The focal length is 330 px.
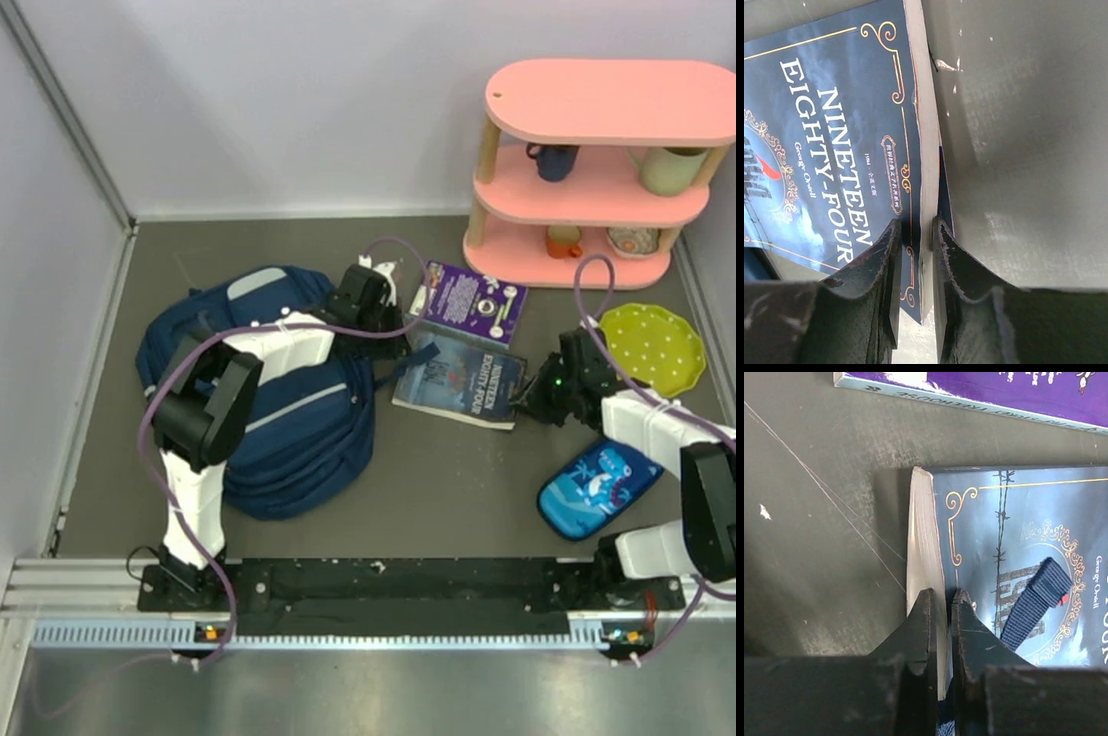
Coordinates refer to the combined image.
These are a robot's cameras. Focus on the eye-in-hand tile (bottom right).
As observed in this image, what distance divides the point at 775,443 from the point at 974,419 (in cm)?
9.4

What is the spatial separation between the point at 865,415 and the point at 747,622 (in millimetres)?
102

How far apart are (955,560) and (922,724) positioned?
9.2 centimetres

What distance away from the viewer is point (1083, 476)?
0.18m

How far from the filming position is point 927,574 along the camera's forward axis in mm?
146

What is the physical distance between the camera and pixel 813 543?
14.8 centimetres

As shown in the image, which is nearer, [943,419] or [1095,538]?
[943,419]

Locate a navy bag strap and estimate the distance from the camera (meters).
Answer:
(1034, 602), 0.177 meters

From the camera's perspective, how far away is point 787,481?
0.14m

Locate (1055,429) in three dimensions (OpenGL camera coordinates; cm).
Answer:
(7.6, 7.3, -18.8)

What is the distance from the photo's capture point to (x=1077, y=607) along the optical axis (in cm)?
19.6

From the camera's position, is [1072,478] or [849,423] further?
[1072,478]

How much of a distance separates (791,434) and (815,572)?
0.192ft

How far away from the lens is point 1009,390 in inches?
5.96

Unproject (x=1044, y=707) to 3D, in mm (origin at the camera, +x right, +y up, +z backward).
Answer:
(11, -15, -30)

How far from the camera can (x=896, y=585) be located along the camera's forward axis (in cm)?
16.9

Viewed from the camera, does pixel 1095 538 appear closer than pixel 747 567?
No

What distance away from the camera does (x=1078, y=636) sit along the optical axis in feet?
0.66
